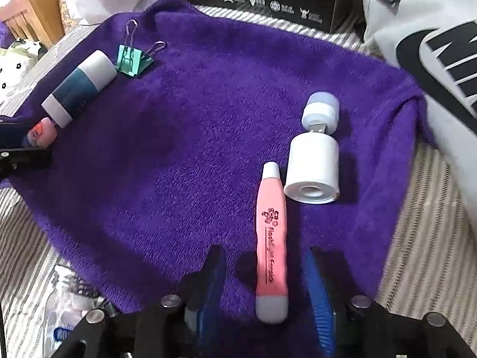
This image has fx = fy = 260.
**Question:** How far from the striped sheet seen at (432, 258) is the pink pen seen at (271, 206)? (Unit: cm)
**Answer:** About 11 cm.

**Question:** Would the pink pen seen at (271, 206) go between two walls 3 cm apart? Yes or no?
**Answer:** yes

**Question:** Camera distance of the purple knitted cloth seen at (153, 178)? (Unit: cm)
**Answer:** Around 16 cm.

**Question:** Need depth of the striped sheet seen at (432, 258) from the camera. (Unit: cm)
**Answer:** I'd say 14 cm.

